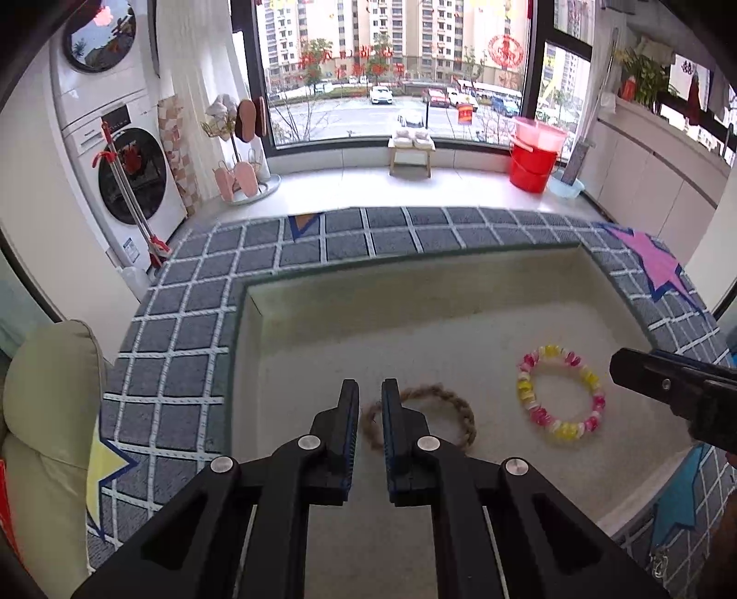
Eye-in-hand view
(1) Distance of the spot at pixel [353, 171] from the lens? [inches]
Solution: Its depth is about 63.9 in.
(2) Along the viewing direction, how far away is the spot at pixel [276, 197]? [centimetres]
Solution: The spot at pixel [276, 197] sits about 144.7 cm away.
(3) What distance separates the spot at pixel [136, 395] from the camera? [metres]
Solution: 0.156 m from the camera.
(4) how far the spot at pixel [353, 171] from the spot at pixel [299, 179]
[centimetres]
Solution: Straight line: 34.7 cm.
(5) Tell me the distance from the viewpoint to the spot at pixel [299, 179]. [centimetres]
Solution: Estimated at 158.4 cm.
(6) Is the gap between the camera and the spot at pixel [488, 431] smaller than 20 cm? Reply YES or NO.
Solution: YES
